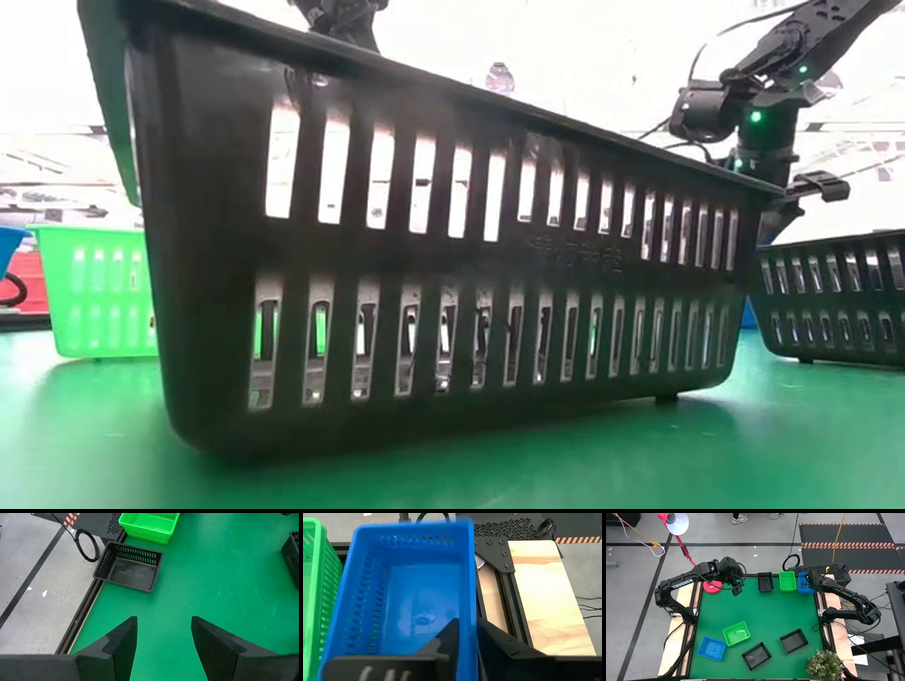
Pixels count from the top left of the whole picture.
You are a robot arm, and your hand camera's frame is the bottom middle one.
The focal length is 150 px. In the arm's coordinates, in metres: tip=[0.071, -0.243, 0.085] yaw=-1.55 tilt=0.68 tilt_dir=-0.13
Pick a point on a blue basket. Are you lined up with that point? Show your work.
Blue basket: pixel (410, 601)
Where the gripper would land if lowered vertically: (453, 632)
Offset right in the picture ≈ -0.055 m
Offset up in the picture ≈ 0.036 m
Picture right, in the arm's axes = (cos(yaw), sin(yaw)) = (cos(-1.55), sin(-1.55)) = (0.021, -1.000)
Picture up, in the arm's axes = (-sin(yaw), cos(yaw)) = (1.000, 0.021)
Move = offset right × picture right + offset up × picture up = -0.055 × (0.021, -1.000) + 0.036 × (1.000, 0.021) = (0.035, 0.056) m
Target = tip + move = (0.071, -0.243) + (0.035, 0.056) = (0.106, -0.187) m
Distance to move = √(0.035² + 0.056²) = 0.066 m
Lined up (within 0.02 m)? 0.066 ≥ 0.02, so no
